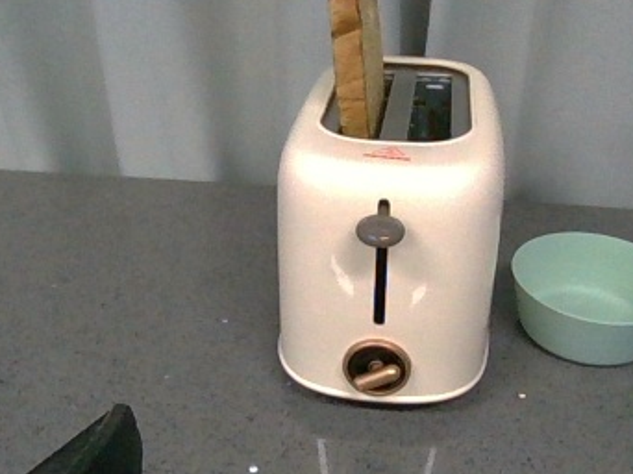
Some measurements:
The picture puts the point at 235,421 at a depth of 44.0 cm.
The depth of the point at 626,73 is 63.3 cm.
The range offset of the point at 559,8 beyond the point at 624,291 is 8.8 cm.
